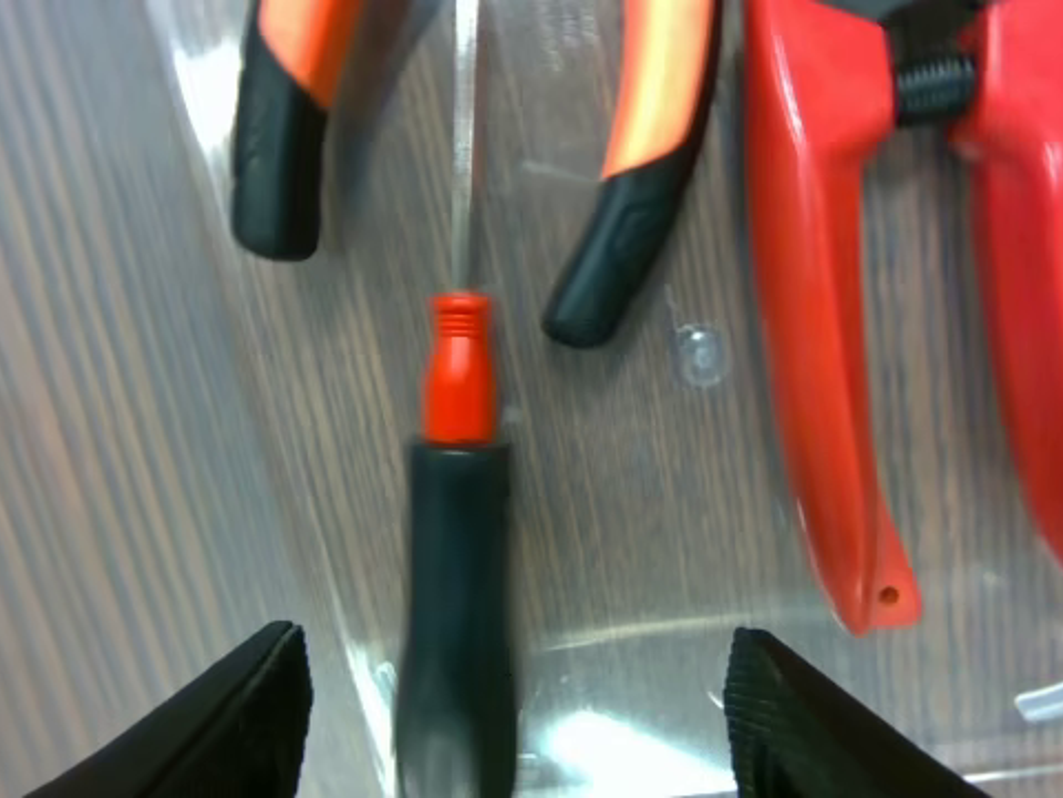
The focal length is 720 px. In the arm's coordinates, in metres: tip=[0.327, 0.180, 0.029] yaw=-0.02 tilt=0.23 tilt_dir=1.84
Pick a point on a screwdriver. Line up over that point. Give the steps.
Screwdriver: at (457, 701)
Where the gripper would land: (531, 537)
Offset right in the picture ≈ -0.011 m
Offset up in the picture ≈ -0.020 m
Picture right, in the arm's axes = (cos(yaw), sin(yaw)) = (cos(-0.02), sin(-0.02)) = (1.000, -0.020)
Picture up, in the arm's axes = (-sin(yaw), cos(yaw)) = (0.020, 1.000)
Move = offset right * picture right + offset up * picture up = -0.011 * (1.000, -0.020) + (-0.020) * (0.020, 1.000) = (-0.011, -0.020) m
New position = tip + move = (0.327, 0.180) + (-0.011, -0.020) = (0.316, 0.160) m
Distance to move = sqrt((-0.011)^2 + (-0.020)^2) = 0.023 m
Lined up before moving (within 0.02 m)? 0.023 >= 0.02, so no
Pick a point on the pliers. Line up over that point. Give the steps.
Pliers: at (864, 67)
Where the gripper would land: (531, 537)
Offset right in the picture ≈ 0.046 m
Offset up in the picture ≈ 0.078 m
Picture right, in the arm's axes = (cos(yaw), sin(yaw)) = (cos(-0.02), sin(-0.02)) = (1.000, -0.020)
Picture up, in the arm's axes = (-sin(yaw), cos(yaw)) = (0.020, 1.000)
Move = offset right * picture right + offset up * picture up = 0.046 * (1.000, -0.020) + 0.078 * (0.020, 1.000) = (0.048, 0.077) m
New position = tip + move = (0.327, 0.180) + (0.048, 0.077) = (0.375, 0.257) m
Distance to move = sqrt(0.048^2 + 0.077^2) = 0.091 m
Lined up before moving (within 0.02 m)? 0.091 >= 0.02, so no
